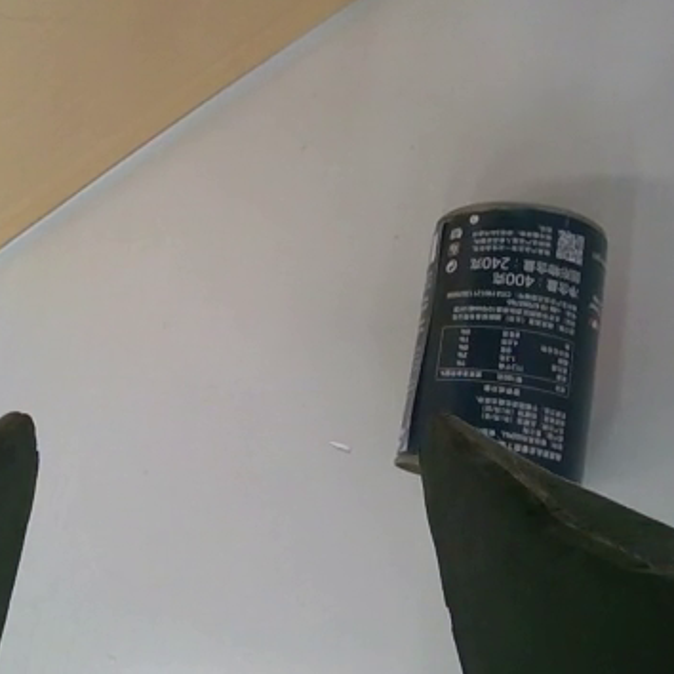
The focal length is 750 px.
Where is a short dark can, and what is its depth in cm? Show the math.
Pixel: (507, 336)
Opposite edges: (417, 331), (596, 353)
Size in the image = √((596 - 417)² + (353 - 331)²) = 180 px
Real size ≈ 6.9 cm
Distance = focal length · real size / size in the image = 750 · 6.9 / 180 = 28.8 cm
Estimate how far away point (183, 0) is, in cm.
39.6
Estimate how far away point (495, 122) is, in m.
0.385
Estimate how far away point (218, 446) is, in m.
0.403
